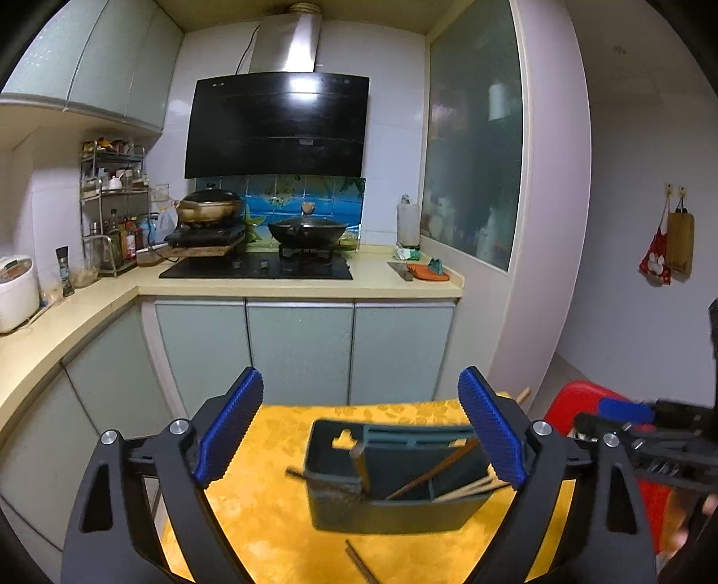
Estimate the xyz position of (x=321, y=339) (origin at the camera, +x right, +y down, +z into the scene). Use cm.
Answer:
(-13.0, 14.2, 94.8)

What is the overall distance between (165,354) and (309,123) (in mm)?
1145

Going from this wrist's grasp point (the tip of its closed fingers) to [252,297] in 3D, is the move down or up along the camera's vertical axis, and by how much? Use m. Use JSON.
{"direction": "up", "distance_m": 0.039}

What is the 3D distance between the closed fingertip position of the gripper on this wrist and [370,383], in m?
0.975

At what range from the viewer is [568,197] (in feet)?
2.015

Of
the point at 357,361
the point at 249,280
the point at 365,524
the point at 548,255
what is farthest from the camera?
the point at 357,361

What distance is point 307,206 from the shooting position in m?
1.060

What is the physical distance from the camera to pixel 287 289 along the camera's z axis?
862 millimetres

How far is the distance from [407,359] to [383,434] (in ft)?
2.625

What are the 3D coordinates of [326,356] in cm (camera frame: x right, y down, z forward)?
(-11.7, 21.0, 97.6)

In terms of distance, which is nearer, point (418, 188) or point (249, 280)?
point (249, 280)

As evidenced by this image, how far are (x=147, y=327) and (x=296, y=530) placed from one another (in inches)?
36.59

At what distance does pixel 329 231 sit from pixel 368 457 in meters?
0.869

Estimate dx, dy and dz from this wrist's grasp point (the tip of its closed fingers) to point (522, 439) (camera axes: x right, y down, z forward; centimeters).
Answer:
(5.1, 0.9, -6.4)

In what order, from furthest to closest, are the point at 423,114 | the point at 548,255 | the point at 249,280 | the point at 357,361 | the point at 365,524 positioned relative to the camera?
the point at 423,114
the point at 357,361
the point at 249,280
the point at 548,255
the point at 365,524

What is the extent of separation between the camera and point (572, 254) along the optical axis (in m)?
0.687

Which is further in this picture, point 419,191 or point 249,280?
point 419,191

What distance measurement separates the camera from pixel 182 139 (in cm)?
104.3

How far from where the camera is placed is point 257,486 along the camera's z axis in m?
0.325

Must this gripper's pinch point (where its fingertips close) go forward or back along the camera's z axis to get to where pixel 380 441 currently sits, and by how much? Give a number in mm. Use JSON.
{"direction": "forward", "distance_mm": 127}

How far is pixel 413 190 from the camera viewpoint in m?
1.362

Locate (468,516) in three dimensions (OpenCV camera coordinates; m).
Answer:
(0.138, 0.273, 0.246)

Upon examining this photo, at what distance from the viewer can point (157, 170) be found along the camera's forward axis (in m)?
1.066

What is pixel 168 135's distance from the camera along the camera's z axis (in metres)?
1.013

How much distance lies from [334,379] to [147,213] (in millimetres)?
1237

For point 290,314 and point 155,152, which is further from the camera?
point 155,152

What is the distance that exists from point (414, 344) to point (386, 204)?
0.747 m
